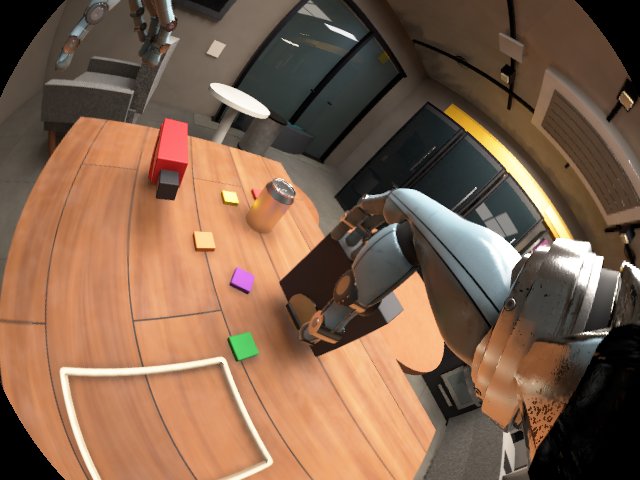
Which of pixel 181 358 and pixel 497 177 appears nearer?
pixel 181 358

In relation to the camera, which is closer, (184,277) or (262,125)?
(184,277)

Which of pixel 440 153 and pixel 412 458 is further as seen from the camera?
pixel 440 153

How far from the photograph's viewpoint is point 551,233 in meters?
1.593

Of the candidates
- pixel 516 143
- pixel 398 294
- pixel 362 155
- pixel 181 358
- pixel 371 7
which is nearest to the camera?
pixel 181 358

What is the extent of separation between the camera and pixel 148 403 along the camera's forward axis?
0.123 meters

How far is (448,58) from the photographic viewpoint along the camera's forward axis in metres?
2.077

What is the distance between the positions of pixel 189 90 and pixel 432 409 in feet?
15.691

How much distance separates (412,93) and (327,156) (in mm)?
2454

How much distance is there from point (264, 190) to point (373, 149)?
443.2 centimetres

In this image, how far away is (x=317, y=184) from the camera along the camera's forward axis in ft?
10.726

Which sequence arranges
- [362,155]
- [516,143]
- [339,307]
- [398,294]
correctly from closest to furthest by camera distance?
1. [339,307]
2. [398,294]
3. [516,143]
4. [362,155]

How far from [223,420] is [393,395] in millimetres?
356

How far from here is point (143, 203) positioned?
10.57 inches

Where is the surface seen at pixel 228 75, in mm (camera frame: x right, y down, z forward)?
(-1212, -2178, 2012)

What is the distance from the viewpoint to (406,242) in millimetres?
98

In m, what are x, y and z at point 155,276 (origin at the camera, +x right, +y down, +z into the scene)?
(-0.226, 0.050, 0.225)

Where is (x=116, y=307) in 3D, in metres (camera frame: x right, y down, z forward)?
(-0.246, 0.082, 0.161)

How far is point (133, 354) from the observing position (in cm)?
14.6

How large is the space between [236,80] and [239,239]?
2.872 m

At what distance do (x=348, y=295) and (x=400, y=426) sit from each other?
43.5 centimetres

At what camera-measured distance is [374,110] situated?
3.681m

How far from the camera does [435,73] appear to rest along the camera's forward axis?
2.891 meters
